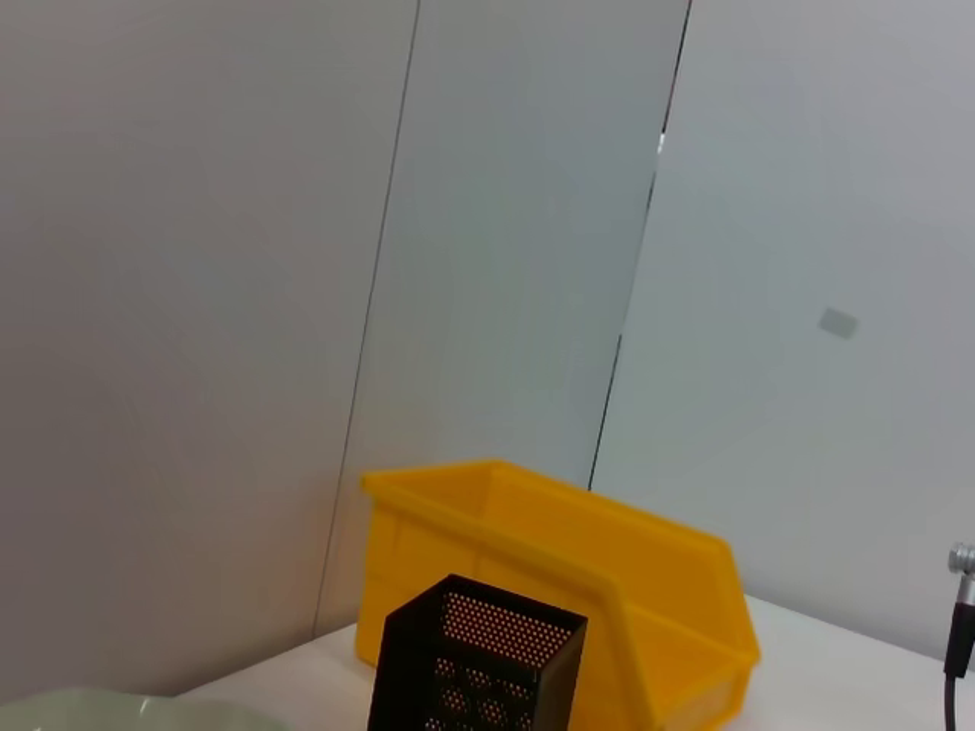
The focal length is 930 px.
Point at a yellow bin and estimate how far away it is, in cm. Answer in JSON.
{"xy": [672, 648], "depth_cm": 57.8}
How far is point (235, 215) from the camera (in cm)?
48.4
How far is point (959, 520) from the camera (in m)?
0.812
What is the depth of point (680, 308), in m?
0.922
